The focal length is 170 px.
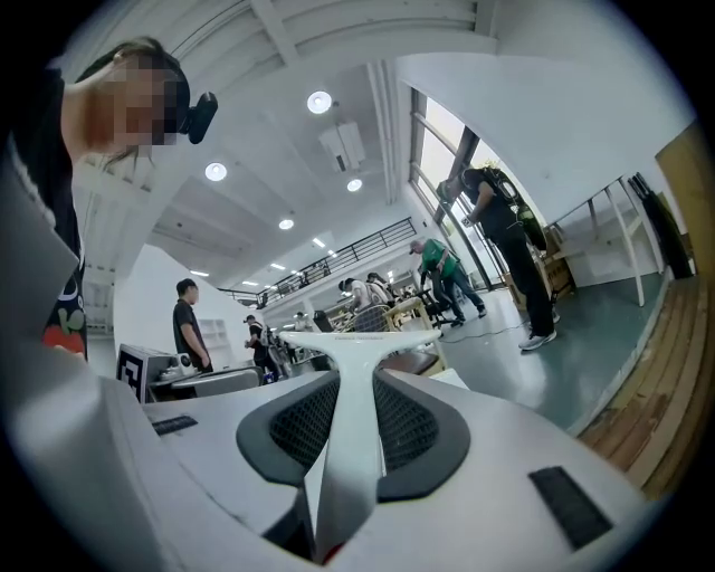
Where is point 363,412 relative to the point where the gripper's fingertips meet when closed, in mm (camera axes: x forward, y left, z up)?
(-26, -9, -20)

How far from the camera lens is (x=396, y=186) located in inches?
214.09

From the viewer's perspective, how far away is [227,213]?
4.67 meters

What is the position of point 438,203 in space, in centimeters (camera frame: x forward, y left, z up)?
(428.4, -225.6, 227.2)

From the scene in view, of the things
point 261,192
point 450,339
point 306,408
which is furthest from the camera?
point 261,192

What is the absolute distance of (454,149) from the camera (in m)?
2.48

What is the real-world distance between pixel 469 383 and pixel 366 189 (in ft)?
21.15

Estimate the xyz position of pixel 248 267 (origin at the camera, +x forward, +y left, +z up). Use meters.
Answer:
(6.757, 4.989, 0.711)

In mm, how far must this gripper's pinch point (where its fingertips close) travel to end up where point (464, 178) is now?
1664

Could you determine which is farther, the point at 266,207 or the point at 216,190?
the point at 266,207

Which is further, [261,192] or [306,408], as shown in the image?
[261,192]

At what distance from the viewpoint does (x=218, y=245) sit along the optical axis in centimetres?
564.0

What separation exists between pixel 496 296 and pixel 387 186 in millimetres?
4855

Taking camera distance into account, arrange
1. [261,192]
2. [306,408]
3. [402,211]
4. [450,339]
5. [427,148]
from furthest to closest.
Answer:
[402,211] → [261,192] → [427,148] → [450,339] → [306,408]

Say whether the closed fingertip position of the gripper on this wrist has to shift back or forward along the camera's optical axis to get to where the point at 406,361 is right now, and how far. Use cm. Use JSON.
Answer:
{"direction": "forward", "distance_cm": 68.5}

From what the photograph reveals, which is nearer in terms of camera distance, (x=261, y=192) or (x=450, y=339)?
(x=450, y=339)

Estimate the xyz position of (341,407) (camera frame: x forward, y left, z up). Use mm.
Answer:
(85, 11, -72)

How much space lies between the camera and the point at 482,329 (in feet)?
6.00

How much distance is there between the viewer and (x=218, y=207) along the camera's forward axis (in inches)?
168.20

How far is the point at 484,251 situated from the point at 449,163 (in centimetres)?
208.3

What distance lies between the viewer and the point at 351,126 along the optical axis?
3330mm

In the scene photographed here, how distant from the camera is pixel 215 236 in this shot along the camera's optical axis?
16.979ft

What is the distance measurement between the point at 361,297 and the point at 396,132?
14.086 feet

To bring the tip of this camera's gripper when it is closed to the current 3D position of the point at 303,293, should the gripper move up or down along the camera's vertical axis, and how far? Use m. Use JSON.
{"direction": "down", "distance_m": 0.323}

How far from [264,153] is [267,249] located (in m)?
3.98

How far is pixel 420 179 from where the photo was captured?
463.2cm

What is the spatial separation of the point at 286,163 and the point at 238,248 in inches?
174.06
